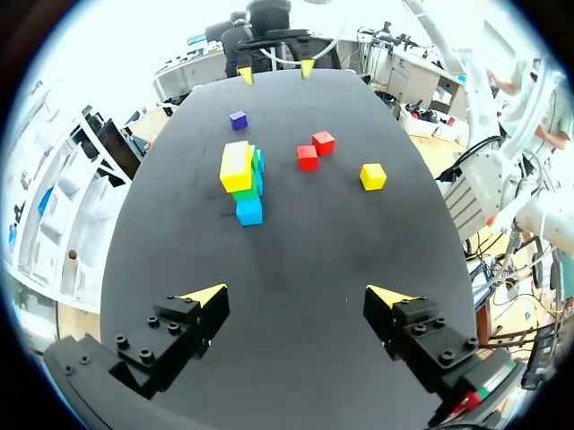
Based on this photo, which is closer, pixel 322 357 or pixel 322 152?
pixel 322 357

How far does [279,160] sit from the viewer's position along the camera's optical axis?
0.324 meters

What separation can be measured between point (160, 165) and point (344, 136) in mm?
419

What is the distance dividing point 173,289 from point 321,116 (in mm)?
455

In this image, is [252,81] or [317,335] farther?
[252,81]

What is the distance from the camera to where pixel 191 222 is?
270mm

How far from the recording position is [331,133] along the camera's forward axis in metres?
0.359

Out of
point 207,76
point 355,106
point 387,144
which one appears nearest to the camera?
point 387,144

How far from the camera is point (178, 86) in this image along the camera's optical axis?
7.055ft

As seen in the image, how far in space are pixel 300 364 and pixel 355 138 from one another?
0.399 metres

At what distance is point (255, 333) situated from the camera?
0.193m

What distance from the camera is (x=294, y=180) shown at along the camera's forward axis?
300mm

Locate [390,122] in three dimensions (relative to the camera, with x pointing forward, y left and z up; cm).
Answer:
(38.9, -24.1, 24.6)

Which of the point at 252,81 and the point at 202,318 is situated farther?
the point at 252,81

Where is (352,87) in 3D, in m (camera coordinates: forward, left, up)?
(0.489, -0.185, 0.433)

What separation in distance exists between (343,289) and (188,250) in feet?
0.737

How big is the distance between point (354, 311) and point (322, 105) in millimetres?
464

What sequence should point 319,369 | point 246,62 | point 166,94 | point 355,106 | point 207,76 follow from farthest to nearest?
point 207,76
point 166,94
point 355,106
point 246,62
point 319,369

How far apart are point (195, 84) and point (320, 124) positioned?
339.3 cm

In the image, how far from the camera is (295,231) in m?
0.258

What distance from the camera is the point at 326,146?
310 mm

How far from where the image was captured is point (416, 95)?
1.330 m

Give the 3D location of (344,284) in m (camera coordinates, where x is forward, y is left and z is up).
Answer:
(0.220, -0.061, -0.081)
